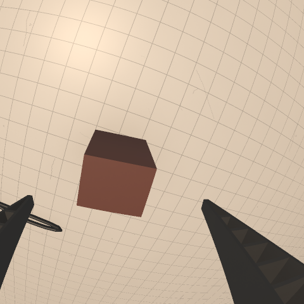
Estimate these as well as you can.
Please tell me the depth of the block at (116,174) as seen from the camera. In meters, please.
about 0.100 m
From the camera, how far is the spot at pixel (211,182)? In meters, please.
about 0.167 m
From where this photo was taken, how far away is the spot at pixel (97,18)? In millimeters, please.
about 113 mm
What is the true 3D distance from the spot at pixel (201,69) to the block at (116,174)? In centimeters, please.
about 9.2 cm
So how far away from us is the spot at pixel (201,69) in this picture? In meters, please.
about 0.135 m
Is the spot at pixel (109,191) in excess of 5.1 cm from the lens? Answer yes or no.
yes
